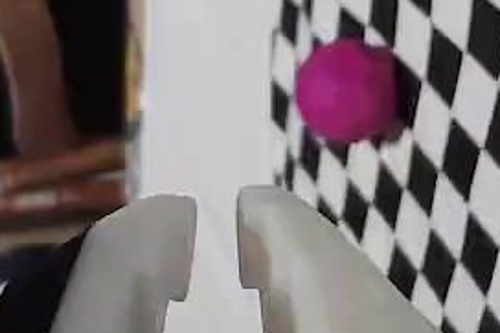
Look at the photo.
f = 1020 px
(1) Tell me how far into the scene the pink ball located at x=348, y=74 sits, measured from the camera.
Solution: 30.4 cm.
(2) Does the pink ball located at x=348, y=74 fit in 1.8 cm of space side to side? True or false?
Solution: false
